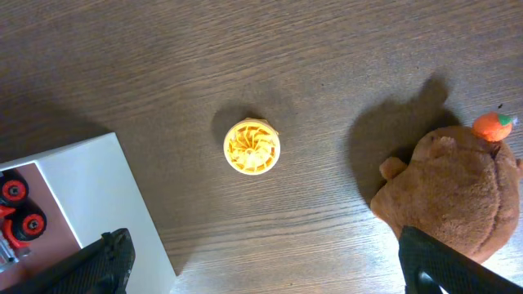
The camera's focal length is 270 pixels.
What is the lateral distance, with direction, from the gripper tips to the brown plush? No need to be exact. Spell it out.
Fourteen centimetres to the right
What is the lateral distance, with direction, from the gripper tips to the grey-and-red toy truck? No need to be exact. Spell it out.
Twenty-six centimetres to the left
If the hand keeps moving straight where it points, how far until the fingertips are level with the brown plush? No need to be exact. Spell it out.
Nine centimetres
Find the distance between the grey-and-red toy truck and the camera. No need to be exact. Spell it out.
Twenty-nine centimetres
